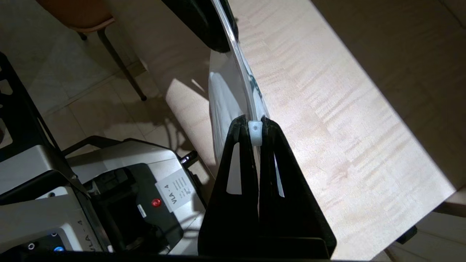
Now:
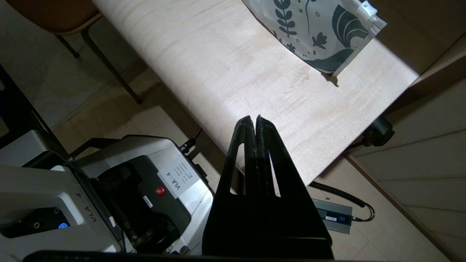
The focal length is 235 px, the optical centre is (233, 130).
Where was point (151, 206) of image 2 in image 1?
[144, 216]
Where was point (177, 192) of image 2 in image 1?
[173, 206]
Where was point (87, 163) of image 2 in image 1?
[84, 162]
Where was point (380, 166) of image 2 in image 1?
hidden
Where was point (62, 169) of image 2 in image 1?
[65, 192]
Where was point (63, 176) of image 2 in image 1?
[66, 202]
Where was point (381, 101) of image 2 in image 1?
[415, 213]
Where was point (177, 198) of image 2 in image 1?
[172, 212]
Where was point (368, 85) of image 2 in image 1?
[404, 193]
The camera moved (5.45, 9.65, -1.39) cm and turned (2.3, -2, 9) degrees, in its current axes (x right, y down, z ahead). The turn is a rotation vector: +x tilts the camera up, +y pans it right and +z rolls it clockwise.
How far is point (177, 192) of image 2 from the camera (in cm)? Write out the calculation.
Same point in image 1: (173, 206)
Lens distortion: small
With the camera's turn undone = (173, 206) rotated by (-2.3, 2, -9) degrees = (194, 224)
Disparity in y = 224 - 192 = 32 px
Pixels from centre = 224 - 130 = 94 px
Depth = (focal length · move down - pixels from centre · move ahead) / disparity = (235 · 9.65 - 94 · (-1.39)) / 32 = (2267.75 - (-130.66)) / 32 = 2398.41 / 32 = 75.0 cm
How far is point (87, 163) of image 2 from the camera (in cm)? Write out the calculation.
Same point in image 1: (84, 162)
Lens distortion: small
With the camera's turn undone = (84, 162) rotated by (-2.3, 2, -9) degrees = (101, 193)
Disparity in y = 193 - 163 = 30 px
Pixels from centre = 193 - 130 = 63 px
Depth = (focal length · move down - pixels from centre · move ahead) / disparity = (235 · 9.65 - 63 · (-1.39)) / 30 = (2267.75 - (-87.57)) / 30 = 2355.32 / 30 = 78.5 cm
